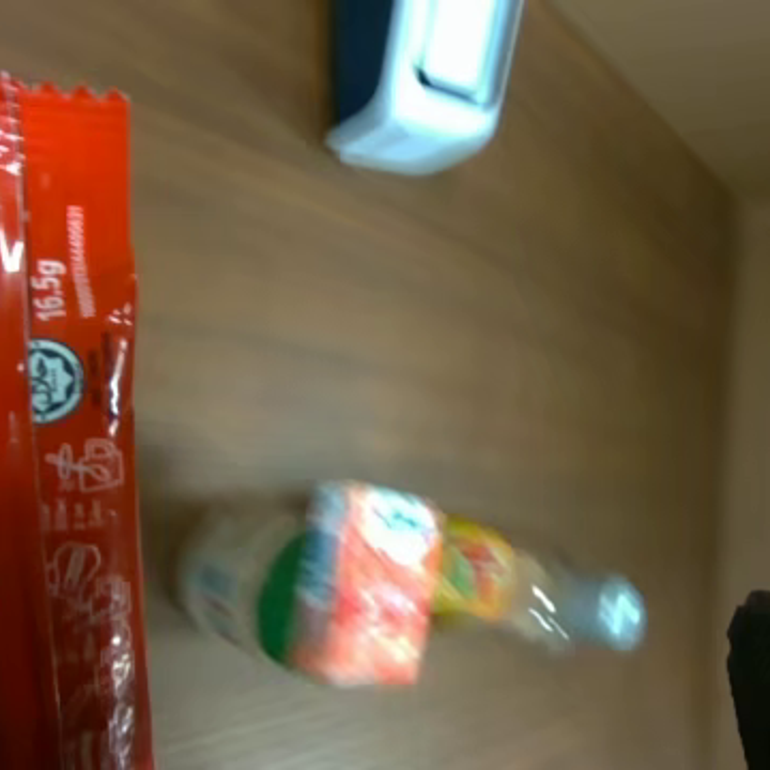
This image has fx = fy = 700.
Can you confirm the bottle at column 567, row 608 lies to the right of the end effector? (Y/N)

Y

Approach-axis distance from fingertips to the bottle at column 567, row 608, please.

17.6 cm

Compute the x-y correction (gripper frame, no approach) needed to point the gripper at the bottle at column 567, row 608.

9.1 cm to the right, then 16.5 cm down

